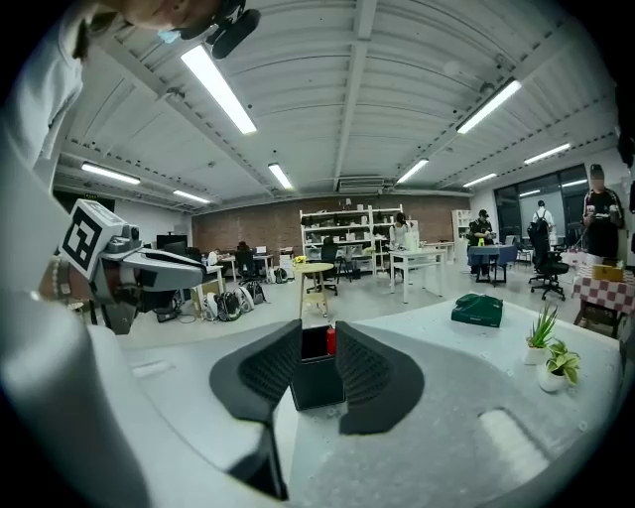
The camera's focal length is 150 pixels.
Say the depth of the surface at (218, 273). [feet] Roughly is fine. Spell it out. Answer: Eight feet
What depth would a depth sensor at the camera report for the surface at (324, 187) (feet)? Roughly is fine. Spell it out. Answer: Fourteen feet
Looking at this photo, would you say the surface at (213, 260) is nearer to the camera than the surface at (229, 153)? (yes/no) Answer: No
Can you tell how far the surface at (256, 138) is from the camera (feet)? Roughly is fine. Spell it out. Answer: Seven feet
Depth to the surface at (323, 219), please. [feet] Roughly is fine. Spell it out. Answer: Fourteen feet
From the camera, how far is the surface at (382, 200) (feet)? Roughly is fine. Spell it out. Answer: Fourteen feet
